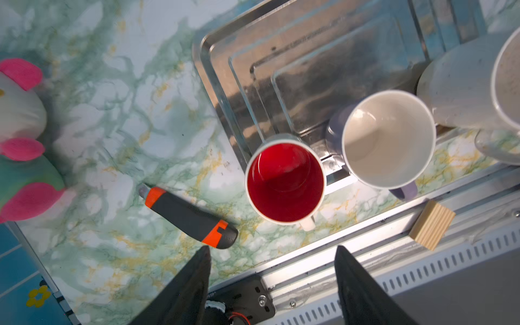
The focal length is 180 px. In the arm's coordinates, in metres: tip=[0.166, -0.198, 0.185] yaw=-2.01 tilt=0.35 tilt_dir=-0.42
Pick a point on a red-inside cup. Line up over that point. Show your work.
Red-inside cup: pixel (285, 183)
Going straight down, the gripper lands at: (269, 174)
Offset right in the image: about 0.024 m
Offset up in the image: about -0.012 m
Image right, in the arm's axes = (cos(yaw), sin(yaw)) = (cos(-2.01), sin(-2.01)) = (-0.425, -0.905)
Image up, in the arm's axes = (-sin(yaw), cos(yaw)) = (0.905, -0.425)
Move = offset right * image right + offset up * image up = 0.024 * (-0.425, -0.905) + (-0.012) * (0.905, -0.425) = (-0.021, -0.017) m
Goal = tip + move = (0.166, -0.198) + (-0.021, -0.017) = (0.145, -0.215) m
Length of the move = sqrt((-0.021)^2 + (-0.017)^2) = 0.027 m
Already lined up (within 0.02 m)? 0.027 >= 0.02, so no
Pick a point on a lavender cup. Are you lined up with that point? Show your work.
Lavender cup: pixel (388, 139)
Going straight down, the gripper lands at: (269, 174)
Offset right in the image: about 0.149 m
Offset up in the image: about 0.050 m
Image right, in the arm's axes = (cos(yaw), sin(yaw)) = (cos(-2.01), sin(-2.01)) = (-0.425, -0.905)
Image up, in the arm's axes = (-sin(yaw), cos(yaw)) = (0.905, -0.425)
Move = offset right * image right + offset up * image up = 0.149 * (-0.425, -0.905) + 0.050 * (0.905, -0.425) = (-0.018, -0.156) m
Goal = tip + move = (0.166, -0.198) + (-0.018, -0.156) = (0.148, -0.354) m
Length of the move = sqrt((-0.018)^2 + (-0.156)^2) = 0.157 m
Lined up (within 0.02 m)? 0.157 >= 0.02, so no
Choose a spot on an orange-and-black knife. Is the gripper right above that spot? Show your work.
Orange-and-black knife: pixel (191, 218)
Going straight down, the gripper lands at: (269, 174)
Offset right in the image: about -0.114 m
Offset up in the image: about -0.060 m
Image right, in the arm's axes = (cos(yaw), sin(yaw)) = (cos(-2.01), sin(-2.01)) = (-0.425, -0.905)
Image up, in the arm's axes = (-sin(yaw), cos(yaw)) = (0.905, -0.425)
Move = offset right * image right + offset up * image up = -0.114 * (-0.425, -0.905) + (-0.060) * (0.905, -0.425) = (-0.006, 0.129) m
Goal = tip + move = (0.166, -0.198) + (-0.006, 0.129) = (0.160, -0.069) m
Length of the move = sqrt((-0.006)^2 + 0.129^2) = 0.129 m
Lined up (within 0.02 m)? 0.129 >= 0.02, so no
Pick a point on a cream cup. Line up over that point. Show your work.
Cream cup: pixel (461, 92)
Going straight down, the gripper lands at: (269, 174)
Offset right in the image: about 0.191 m
Offset up in the image: about 0.095 m
Image right, in the arm's axes = (cos(yaw), sin(yaw)) = (cos(-2.01), sin(-2.01)) = (-0.425, -0.905)
Image up, in the arm's axes = (-sin(yaw), cos(yaw)) = (0.905, -0.425)
Move = offset right * image right + offset up * image up = 0.191 * (-0.425, -0.905) + 0.095 * (0.905, -0.425) = (0.005, -0.213) m
Goal = tip + move = (0.166, -0.198) + (0.005, -0.213) = (0.171, -0.411) m
Length of the move = sqrt(0.005^2 + (-0.213)^2) = 0.213 m
Already lined up (within 0.02 m)? 0.213 >= 0.02, so no
